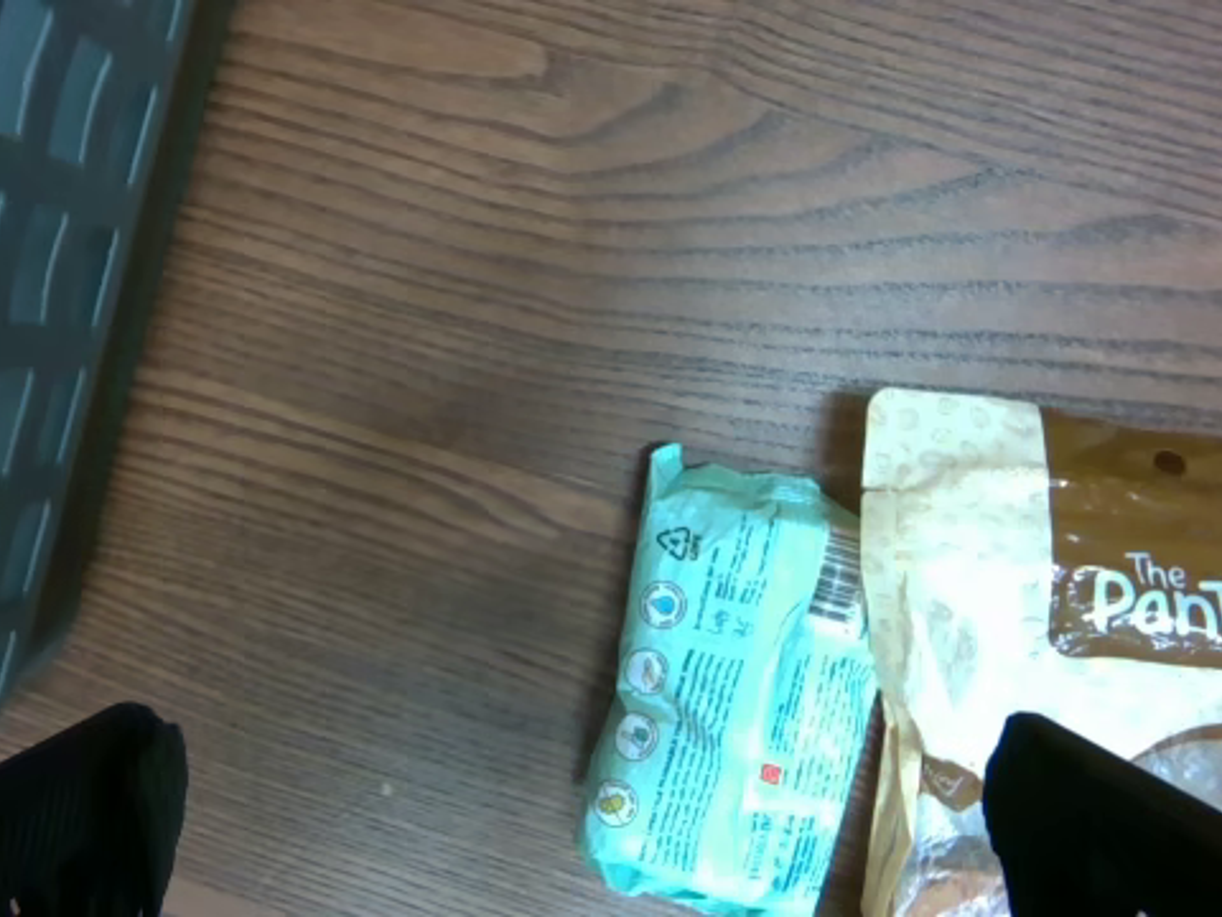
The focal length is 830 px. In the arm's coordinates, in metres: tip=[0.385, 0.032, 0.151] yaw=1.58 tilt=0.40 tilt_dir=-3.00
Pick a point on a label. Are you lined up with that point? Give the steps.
Label: at (1200, 574)
Spot straight below the gripper: (600, 542)
Gap right in the image ≈ 0.145 m
Gap up in the image ≈ 0.002 m
Image right, in the arm's axes = (cos(yaw), sin(yaw)) = (cos(1.58), sin(1.58)) = (-0.009, 1.000)
Image up, in the arm's axes = (-sin(yaw), cos(yaw)) = (-1.000, -0.009)
Move = gap right * image right + gap up * image up = 0.145 * (-0.009, 1.000) + 0.002 * (-1.000, -0.009) = (-0.003, 0.145) m
New position = tip + move = (0.385, 0.032) + (-0.003, 0.145) = (0.382, 0.177) m
Length of the move = sqrt((-0.003)^2 + 0.145^2) = 0.145 m
Lined up (within 0.02 m)? 0.145 >= 0.02, so no
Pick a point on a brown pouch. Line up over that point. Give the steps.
Brown pouch: at (1126, 574)
Spot straight below the gripper: (600, 542)
Gap right in the image ≈ 0.128 m
Gap up in the image ≈ 0.001 m
Image right, in the arm's axes = (cos(yaw), sin(yaw)) = (cos(1.58), sin(1.58)) = (-0.009, 1.000)
Image up, in the arm's axes = (-sin(yaw), cos(yaw)) = (-1.000, -0.009)
Move = gap right * image right + gap up * image up = 0.128 * (-0.009, 1.000) + 0.001 * (-1.000, -0.009) = (-0.002, 0.128) m
New position = tip + move = (0.385, 0.032) + (-0.002, 0.128) = (0.383, 0.160) m
Length of the move = sqrt((-0.002)^2 + 0.128^2) = 0.128 m
Lined up before moving (within 0.02 m)? 0.128 >= 0.02, so no
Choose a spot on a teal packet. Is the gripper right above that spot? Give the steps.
Teal packet: at (731, 742)
Spot straight below the gripper: (600, 542)
Gap right in the image ≈ 0.038 m
Gap up in the image ≈ -0.050 m
Image right, in the arm's axes = (cos(yaw), sin(yaw)) = (cos(1.58), sin(1.58)) = (-0.009, 1.000)
Image up, in the arm's axes = (-sin(yaw), cos(yaw)) = (-1.000, -0.009)
Move = gap right * image right + gap up * image up = 0.038 * (-0.009, 1.000) + (-0.050) * (-1.000, -0.009) = (0.050, 0.038) m
New position = tip + move = (0.385, 0.032) + (0.050, 0.038) = (0.435, 0.070) m
Length of the move = sqrt(0.050^2 + 0.038^2) = 0.063 m
Lined up (within 0.02 m)? 0.063 >= 0.02, so no
